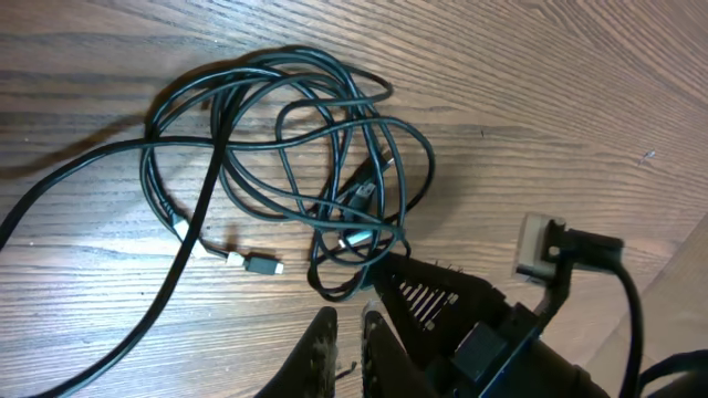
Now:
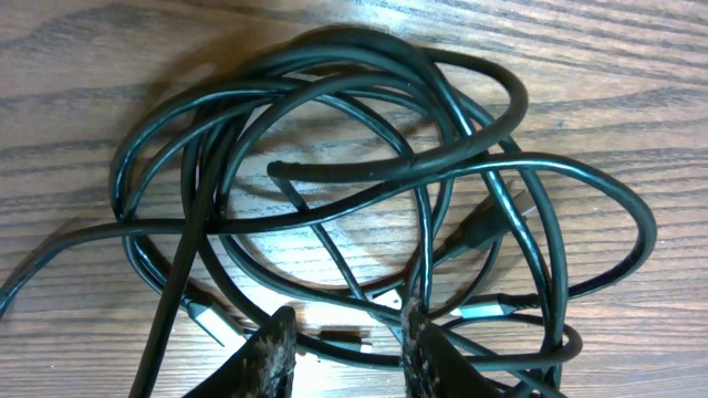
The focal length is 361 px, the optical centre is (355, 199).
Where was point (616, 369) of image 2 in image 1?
hidden
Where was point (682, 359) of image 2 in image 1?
hidden
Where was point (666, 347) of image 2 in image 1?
hidden
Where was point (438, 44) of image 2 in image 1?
[211, 37]
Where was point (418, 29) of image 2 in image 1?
[196, 26]
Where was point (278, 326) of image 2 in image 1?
on the gripper
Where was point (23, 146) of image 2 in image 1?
out of view
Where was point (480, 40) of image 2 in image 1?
[238, 38]
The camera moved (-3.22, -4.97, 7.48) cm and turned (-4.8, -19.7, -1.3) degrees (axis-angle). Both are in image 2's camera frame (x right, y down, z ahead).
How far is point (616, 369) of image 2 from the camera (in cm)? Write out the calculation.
Match in image 1: hidden, so can't triangulate
Depth by eye ≈ 25.5 cm
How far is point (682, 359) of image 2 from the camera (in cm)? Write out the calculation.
Match in image 1: hidden, so can't triangulate
Depth by eye ≈ 26.0 cm
